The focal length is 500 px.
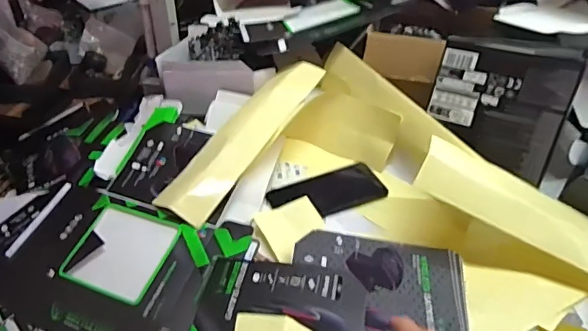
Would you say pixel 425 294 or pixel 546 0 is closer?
pixel 425 294

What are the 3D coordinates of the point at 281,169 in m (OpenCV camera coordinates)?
(-0.024, 0.006, 0.787)

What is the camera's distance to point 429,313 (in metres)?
0.57

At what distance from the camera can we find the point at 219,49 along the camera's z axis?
938 mm

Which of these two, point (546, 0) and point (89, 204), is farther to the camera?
point (546, 0)

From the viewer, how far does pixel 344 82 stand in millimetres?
827

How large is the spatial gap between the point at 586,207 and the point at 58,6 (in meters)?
1.28

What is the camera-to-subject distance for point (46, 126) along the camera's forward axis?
88.3 centimetres

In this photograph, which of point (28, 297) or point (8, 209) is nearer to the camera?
point (28, 297)

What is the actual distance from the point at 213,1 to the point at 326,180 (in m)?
0.51

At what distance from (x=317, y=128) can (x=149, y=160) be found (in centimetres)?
27.5

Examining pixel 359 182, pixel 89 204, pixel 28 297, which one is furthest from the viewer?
pixel 359 182

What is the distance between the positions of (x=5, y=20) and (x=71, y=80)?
0.18 meters

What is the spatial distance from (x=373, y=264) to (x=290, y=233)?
122 millimetres

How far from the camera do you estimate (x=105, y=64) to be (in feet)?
3.39

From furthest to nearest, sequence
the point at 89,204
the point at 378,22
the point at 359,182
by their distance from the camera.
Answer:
1. the point at 378,22
2. the point at 359,182
3. the point at 89,204

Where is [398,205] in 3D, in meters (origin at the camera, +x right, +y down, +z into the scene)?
(0.137, 0.055, 0.730)

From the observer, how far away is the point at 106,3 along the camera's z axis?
114.6 centimetres

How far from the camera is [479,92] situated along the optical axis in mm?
717

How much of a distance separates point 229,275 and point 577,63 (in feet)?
1.60

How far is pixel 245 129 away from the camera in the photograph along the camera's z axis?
0.75 metres

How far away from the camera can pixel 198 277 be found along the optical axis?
60.8 centimetres

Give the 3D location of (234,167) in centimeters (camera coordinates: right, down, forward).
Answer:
(-8.6, 0.2, 70.3)
